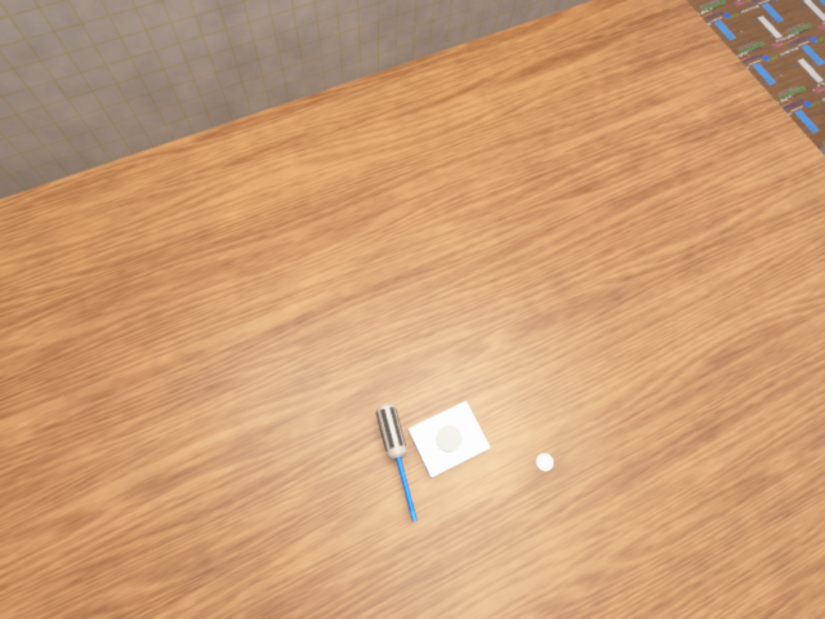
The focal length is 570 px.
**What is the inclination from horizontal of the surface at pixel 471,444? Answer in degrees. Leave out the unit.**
0

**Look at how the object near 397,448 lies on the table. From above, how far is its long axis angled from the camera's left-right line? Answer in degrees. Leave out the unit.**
74

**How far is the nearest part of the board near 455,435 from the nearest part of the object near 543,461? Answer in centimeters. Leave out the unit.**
5.3

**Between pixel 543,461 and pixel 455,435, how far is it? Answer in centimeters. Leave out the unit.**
10.3

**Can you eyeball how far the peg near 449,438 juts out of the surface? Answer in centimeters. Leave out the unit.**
0.9

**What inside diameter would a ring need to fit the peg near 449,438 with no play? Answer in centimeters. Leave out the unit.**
2.9

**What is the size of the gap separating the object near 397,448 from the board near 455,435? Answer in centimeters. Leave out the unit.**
0.7

